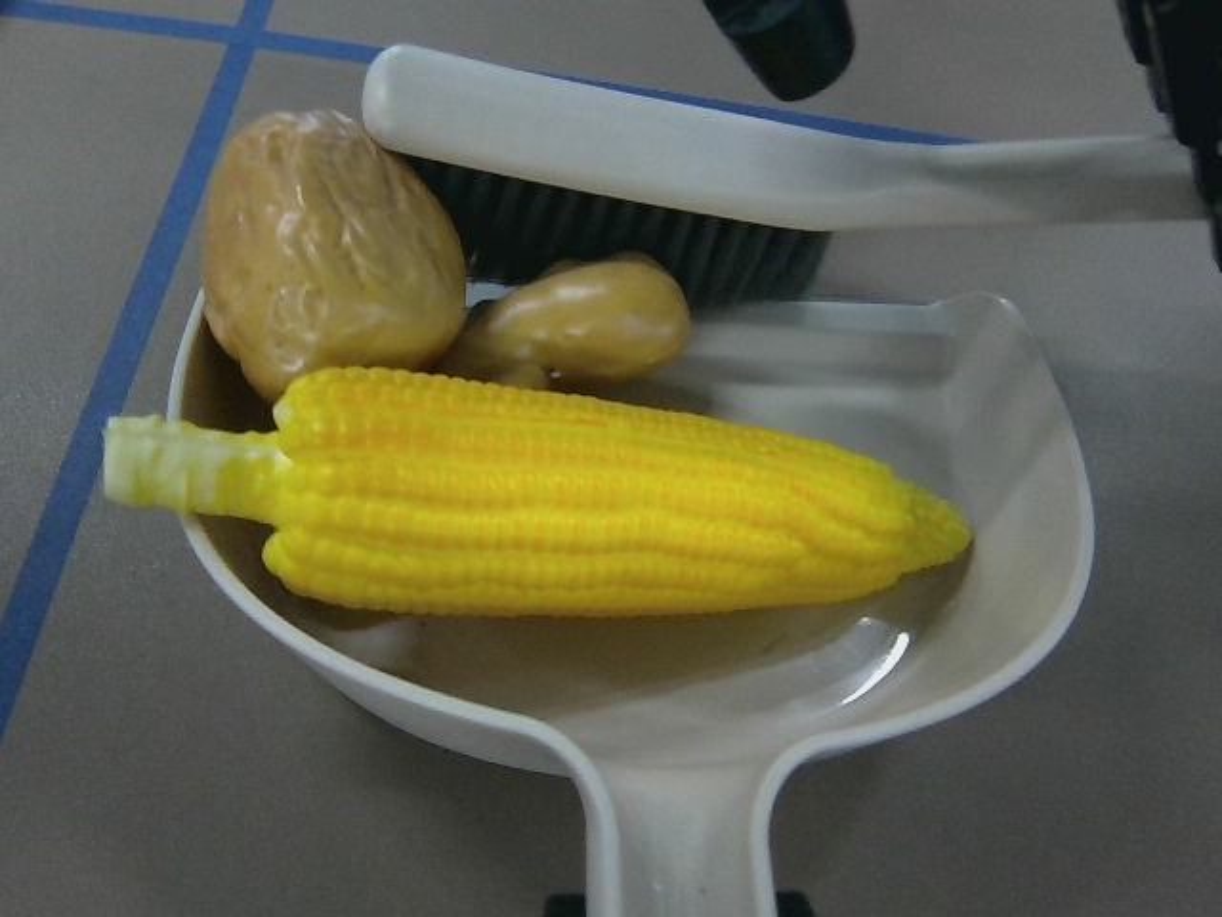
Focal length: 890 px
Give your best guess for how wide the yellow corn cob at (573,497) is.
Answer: Just about 0.049 meters.
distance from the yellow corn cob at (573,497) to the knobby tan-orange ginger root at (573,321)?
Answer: Just about 0.053 meters.
